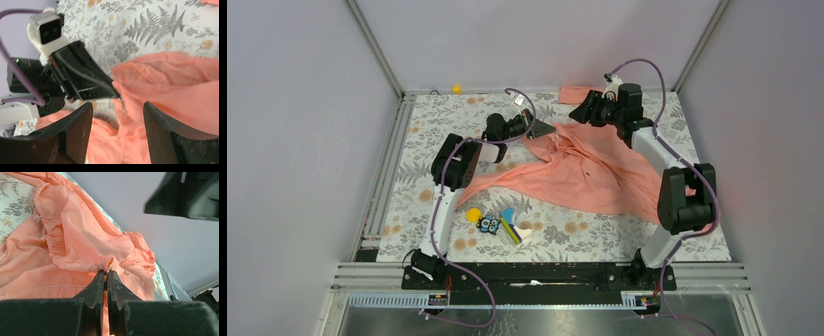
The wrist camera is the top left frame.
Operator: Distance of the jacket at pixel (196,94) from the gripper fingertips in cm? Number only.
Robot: 14.7
